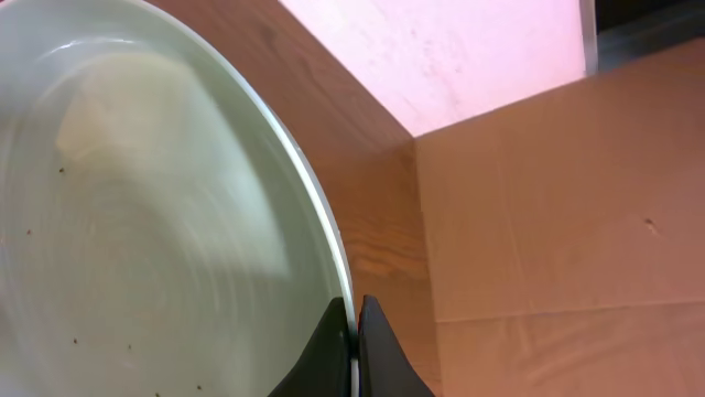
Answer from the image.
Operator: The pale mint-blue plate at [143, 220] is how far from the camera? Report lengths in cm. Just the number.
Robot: 12.2
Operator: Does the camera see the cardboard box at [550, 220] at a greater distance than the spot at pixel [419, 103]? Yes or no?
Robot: no
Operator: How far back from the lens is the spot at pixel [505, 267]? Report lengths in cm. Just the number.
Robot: 60.7
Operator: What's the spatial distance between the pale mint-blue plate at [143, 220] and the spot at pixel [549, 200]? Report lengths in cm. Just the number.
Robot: 62.8
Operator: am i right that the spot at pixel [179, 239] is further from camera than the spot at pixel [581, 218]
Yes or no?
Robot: no
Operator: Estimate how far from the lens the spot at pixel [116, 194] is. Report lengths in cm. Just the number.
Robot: 12.3
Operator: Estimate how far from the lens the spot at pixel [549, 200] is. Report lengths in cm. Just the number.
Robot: 60.0
